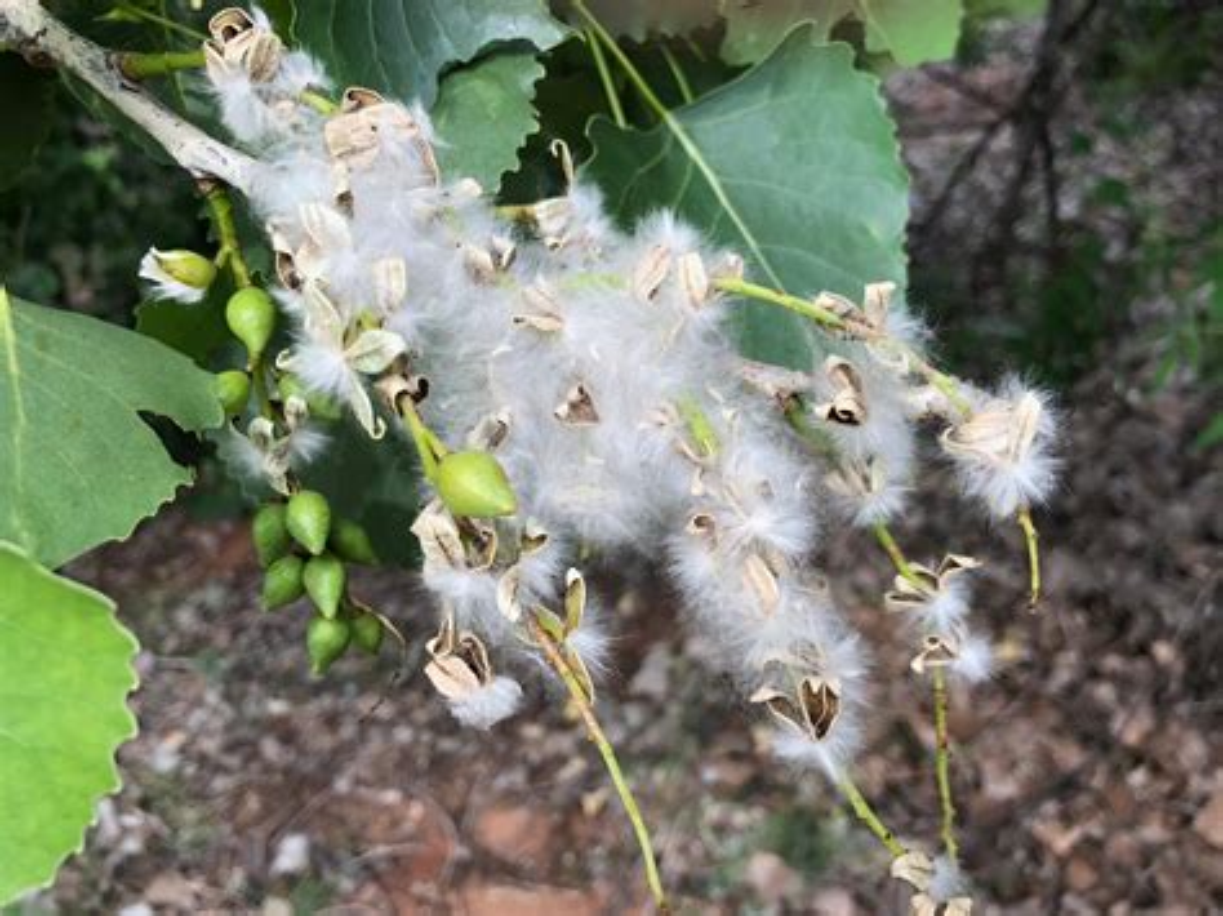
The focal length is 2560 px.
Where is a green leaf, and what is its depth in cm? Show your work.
Pixel: (775, 181)
Endpoints: (597, 119), (901, 238)
Span in the image = √((901 − 597)² + (238 − 119)²) = 326 px
Actual span ≈ 5.6 cm
Depth = focal length × actual span ÷ span in the image = 2560 × 5.6 ÷ 326 = 44.0 cm
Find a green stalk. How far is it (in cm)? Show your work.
Pixel: (850, 328)
Endpoints: (723, 277), (971, 406)
Span in the image = √((971 − 723)² + (406 − 277)²) = 280 px
Actual span ≈ 3.5 cm
Depth = focal length × actual span ÷ span in the image = 2560 × 3.5 ÷ 280 = 32.0 cm
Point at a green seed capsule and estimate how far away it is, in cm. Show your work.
Pixel: (476, 486)
Endpoints: (439, 465), (517, 509)
Span in the image = √((517 − 439)² + (509 − 465)²) = 90 px
Actual span ≈ 1.1 cm
Depth = focal length × actual span ÷ span in the image = 2560 × 1.1 ÷ 90 = 31.3 cm
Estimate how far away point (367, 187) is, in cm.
33.5
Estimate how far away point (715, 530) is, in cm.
32.6
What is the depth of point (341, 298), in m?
0.319
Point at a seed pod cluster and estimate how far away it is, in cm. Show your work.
Pixel: (316, 574)
Endpoints: (285, 501), (347, 648)
Span in the image = √((347 − 285)² + (648 − 501)²) = 160 px
Actual span ≈ 2.3 cm
Depth = focal length × actual span ÷ span in the image = 2560 × 2.3 ÷ 160 = 36.8 cm
